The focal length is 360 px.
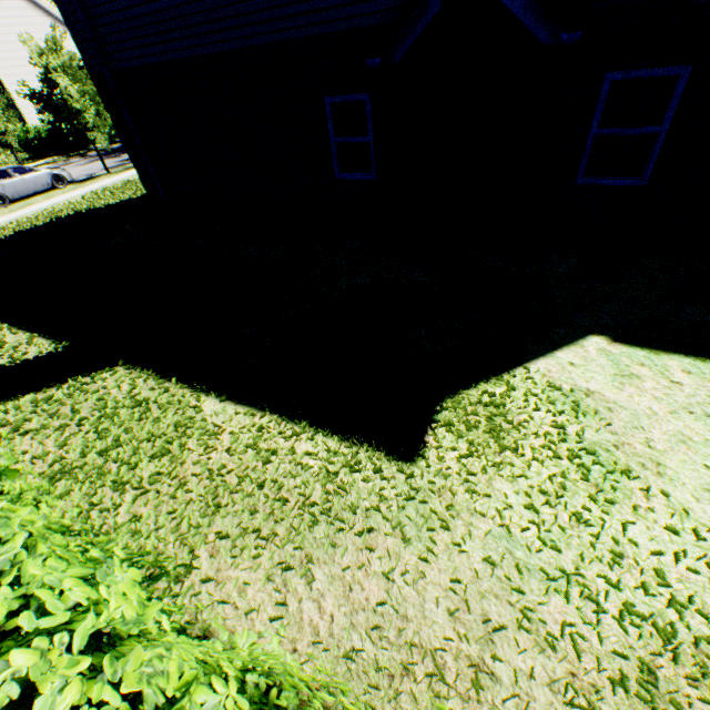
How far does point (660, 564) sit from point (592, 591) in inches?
25.1

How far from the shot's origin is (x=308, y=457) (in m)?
4.00

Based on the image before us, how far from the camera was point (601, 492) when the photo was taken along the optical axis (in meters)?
3.38

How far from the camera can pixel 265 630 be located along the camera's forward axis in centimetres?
247

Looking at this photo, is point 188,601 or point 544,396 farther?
point 544,396

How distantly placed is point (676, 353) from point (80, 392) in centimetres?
827

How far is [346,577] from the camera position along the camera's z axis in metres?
3.09

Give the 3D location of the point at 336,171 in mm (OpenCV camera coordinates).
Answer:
(-429, -4303, 8320)

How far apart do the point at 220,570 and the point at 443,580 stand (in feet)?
6.54

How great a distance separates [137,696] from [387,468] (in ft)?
8.42

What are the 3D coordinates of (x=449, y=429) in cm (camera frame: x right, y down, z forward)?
(108, 85, 404)

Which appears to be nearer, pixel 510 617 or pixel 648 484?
pixel 510 617

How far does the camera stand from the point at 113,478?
410cm

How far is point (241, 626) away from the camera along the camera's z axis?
115 inches

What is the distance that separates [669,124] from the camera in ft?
17.8

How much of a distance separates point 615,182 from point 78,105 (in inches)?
966

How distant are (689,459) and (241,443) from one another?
15.6 feet

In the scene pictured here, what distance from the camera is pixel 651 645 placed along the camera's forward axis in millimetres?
2543

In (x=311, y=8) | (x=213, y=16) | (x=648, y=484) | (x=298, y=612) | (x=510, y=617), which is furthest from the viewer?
(x=213, y=16)

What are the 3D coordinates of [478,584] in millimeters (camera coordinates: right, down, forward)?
(1024, 1897, 2939)

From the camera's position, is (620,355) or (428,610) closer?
(428,610)

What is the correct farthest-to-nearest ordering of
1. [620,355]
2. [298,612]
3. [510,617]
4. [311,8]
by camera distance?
[311,8]
[620,355]
[298,612]
[510,617]

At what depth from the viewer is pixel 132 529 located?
11.9ft
